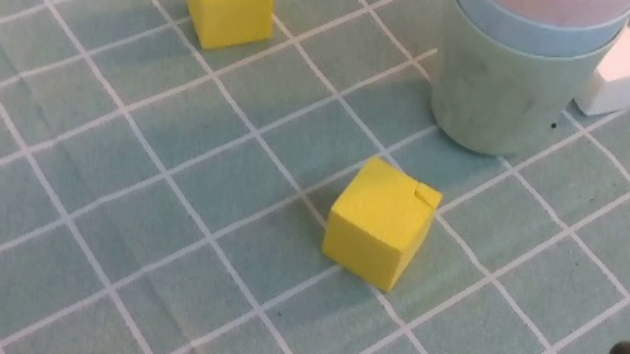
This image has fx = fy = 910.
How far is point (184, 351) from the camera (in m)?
0.37
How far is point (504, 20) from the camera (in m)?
0.36
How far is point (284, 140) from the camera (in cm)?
43.2
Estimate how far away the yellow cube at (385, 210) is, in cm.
38.4
